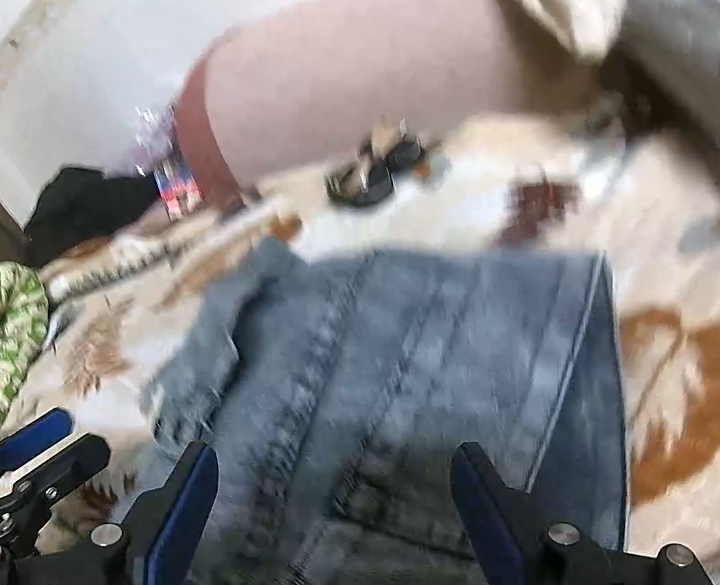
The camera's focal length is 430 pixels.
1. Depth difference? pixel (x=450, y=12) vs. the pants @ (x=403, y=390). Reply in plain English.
By about 229 mm.
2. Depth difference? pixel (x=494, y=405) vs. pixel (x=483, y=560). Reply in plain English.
By about 80 mm.
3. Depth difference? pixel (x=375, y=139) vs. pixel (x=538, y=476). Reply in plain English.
By about 272 mm.
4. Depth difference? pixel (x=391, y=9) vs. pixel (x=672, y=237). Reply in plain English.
By about 192 mm.
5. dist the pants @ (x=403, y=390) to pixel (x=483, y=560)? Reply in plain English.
Around 90 mm.
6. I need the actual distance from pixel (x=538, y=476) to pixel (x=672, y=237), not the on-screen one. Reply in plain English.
Approximately 199 mm.
